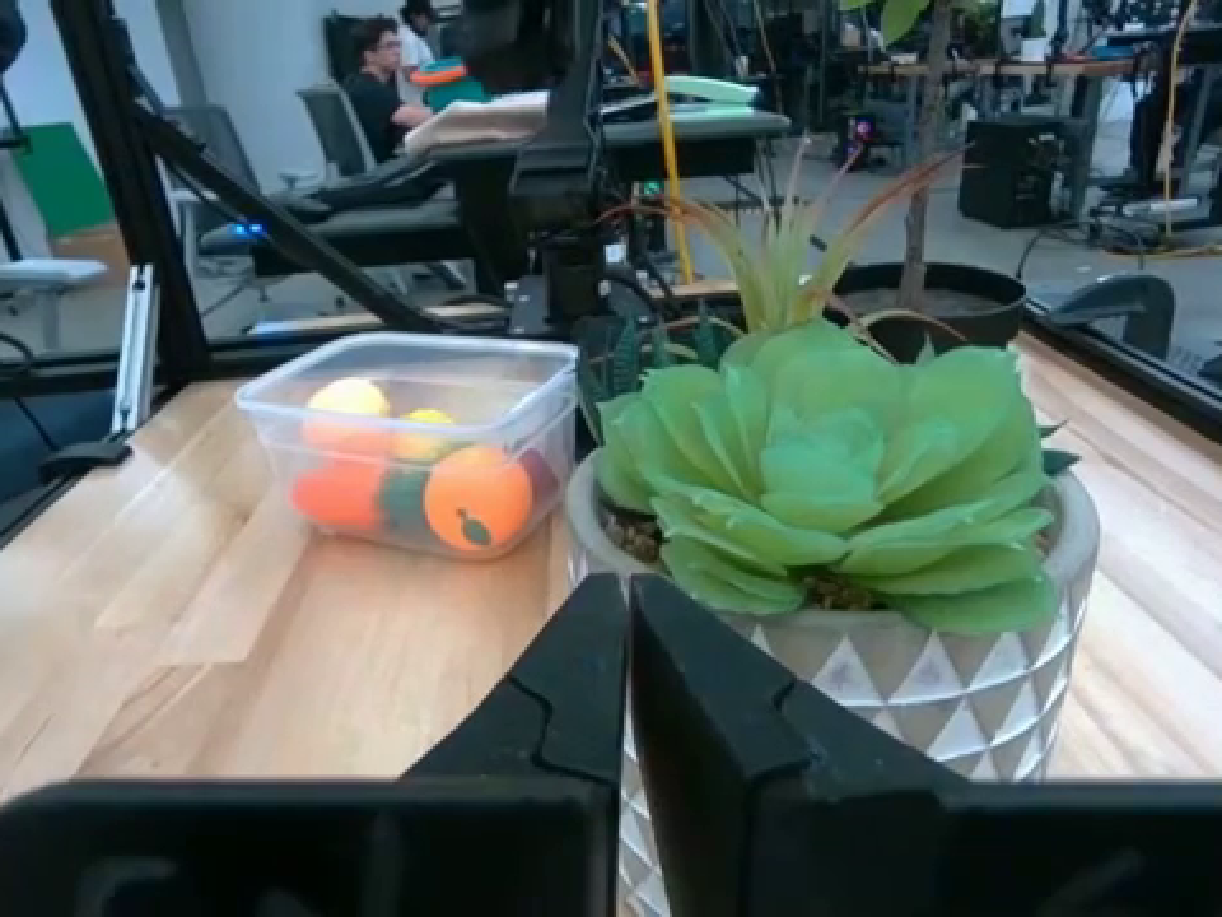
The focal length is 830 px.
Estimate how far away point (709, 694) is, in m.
0.072
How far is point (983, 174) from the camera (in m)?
3.903
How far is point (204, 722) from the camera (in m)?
0.342
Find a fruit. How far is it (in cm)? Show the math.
Pixel: (479, 492)
Edge pixels: (426, 499), (533, 499)
Apparent span = 533 - 426 = 107 px
Actual span ≈ 5.4 cm
Depth = focal length × actual span / apparent span = 830 × 5.4 / 107 = 41.9 cm
